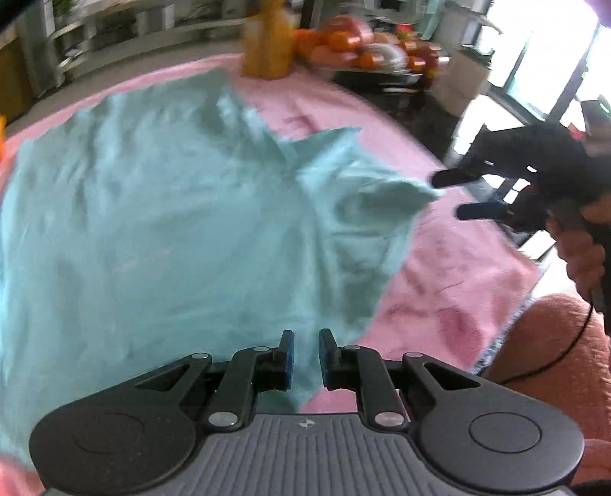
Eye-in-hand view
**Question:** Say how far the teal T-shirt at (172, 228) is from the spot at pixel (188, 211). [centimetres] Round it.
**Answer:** About 2 centimeters

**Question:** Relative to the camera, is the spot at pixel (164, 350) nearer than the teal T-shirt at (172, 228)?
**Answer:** Yes

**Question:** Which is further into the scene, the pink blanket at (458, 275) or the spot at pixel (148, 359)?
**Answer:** The pink blanket at (458, 275)

